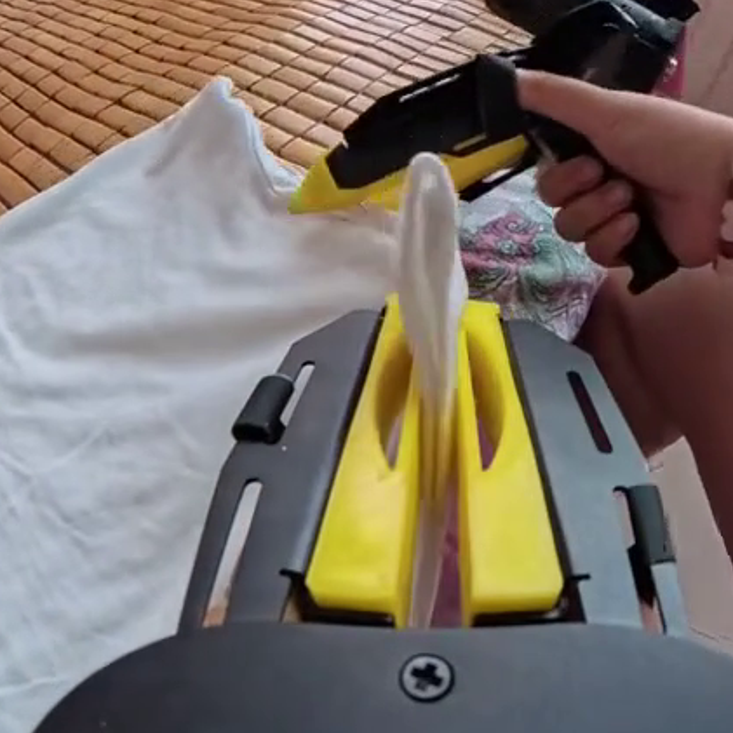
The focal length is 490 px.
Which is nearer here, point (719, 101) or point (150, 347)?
point (150, 347)

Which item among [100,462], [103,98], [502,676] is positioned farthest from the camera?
[103,98]

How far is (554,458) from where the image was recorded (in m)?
0.078

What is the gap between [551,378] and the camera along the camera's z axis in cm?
9.2

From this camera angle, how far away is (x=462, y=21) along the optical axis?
1.435 ft

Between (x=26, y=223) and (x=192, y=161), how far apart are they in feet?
0.415

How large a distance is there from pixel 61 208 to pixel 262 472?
30.5 centimetres

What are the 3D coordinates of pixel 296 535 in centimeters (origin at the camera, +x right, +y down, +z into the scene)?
(-1.1, 2.5, 7.2)

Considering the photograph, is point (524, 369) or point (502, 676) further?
point (524, 369)

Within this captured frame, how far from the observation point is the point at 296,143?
1.080 ft

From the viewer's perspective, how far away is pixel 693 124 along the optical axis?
148 millimetres

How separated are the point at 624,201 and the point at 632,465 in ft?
0.506

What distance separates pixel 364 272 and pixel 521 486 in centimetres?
19.8

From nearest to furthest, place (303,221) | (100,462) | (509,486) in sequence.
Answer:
(509,486) → (100,462) → (303,221)

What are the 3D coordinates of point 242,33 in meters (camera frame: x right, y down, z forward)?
(-0.136, -0.322, 0.411)

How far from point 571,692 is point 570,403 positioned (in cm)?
5.3

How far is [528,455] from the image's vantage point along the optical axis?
80mm

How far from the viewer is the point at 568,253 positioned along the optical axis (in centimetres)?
30.1

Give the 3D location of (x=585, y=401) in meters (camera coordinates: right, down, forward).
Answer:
(0.042, 0.008, 0.088)

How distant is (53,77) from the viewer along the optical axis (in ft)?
1.243

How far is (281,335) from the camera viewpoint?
245 mm

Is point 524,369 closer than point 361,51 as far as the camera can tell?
Yes
